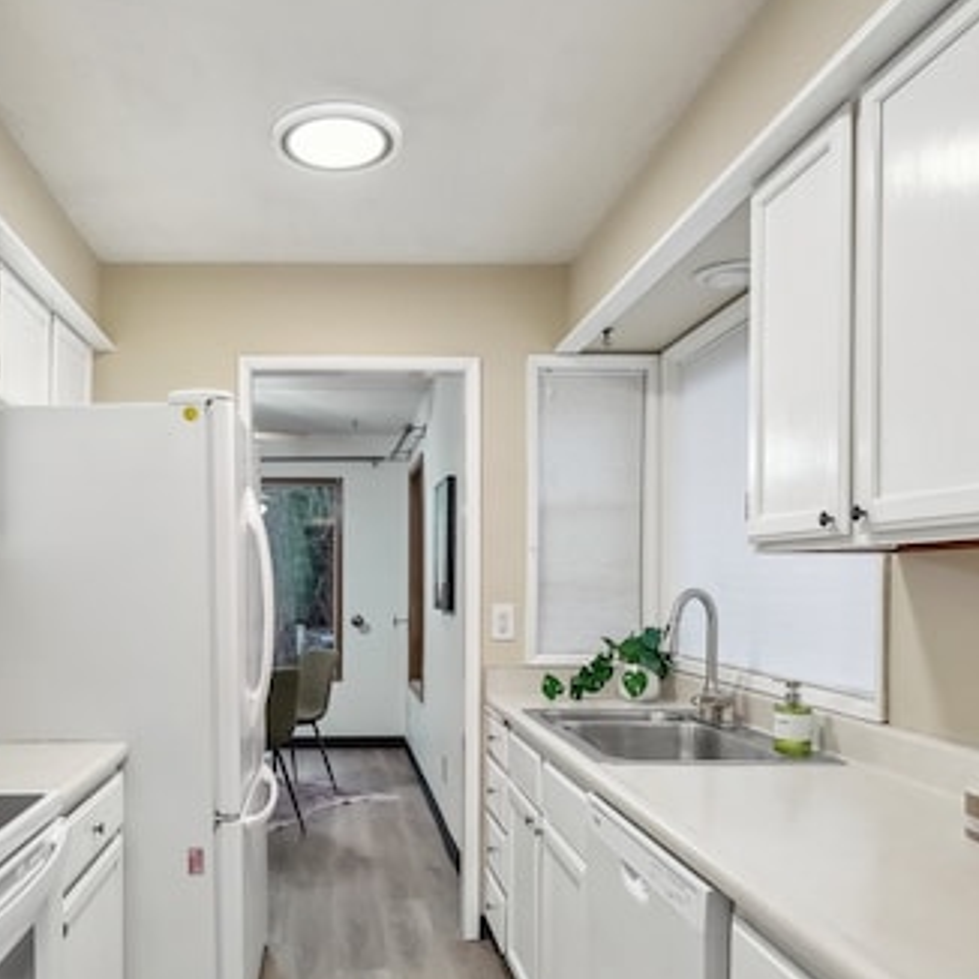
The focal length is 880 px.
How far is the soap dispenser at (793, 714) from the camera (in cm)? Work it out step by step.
Endpoints: (792, 680), (791, 757)
Actual span ≈ 17.0 cm
Apparent span = √((792 − 791)² + (757 − 680)²) = 77 px
Depth = focal length × actual span ÷ apparent span = 880 × 17.0 ÷ 77 = 194.3 cm
